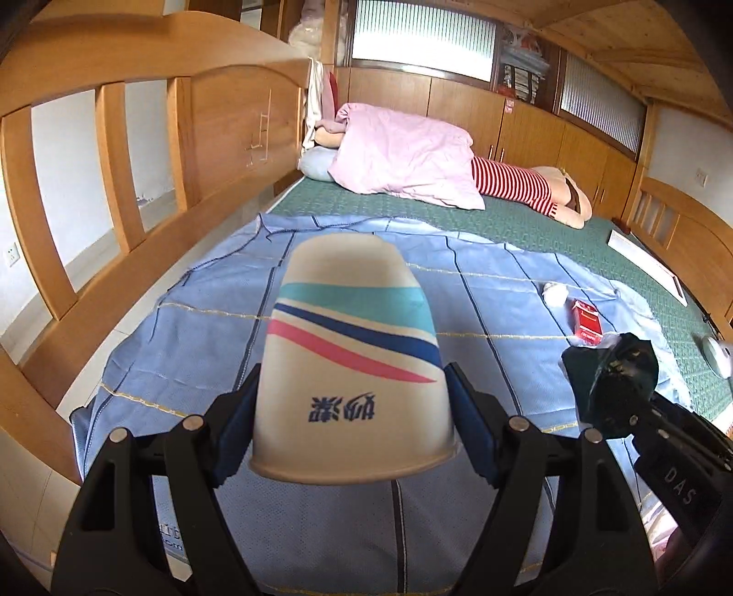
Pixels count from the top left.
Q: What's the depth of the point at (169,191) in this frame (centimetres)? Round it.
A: approximately 35 centimetres
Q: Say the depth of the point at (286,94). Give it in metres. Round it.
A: approximately 0.67 metres
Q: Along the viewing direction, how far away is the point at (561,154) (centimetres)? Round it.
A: approximately 107 centimetres
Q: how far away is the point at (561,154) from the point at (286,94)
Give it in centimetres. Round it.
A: approximately 140 centimetres
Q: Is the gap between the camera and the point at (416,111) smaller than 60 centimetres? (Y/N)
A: N
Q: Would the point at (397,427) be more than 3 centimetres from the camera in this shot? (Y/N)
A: Y
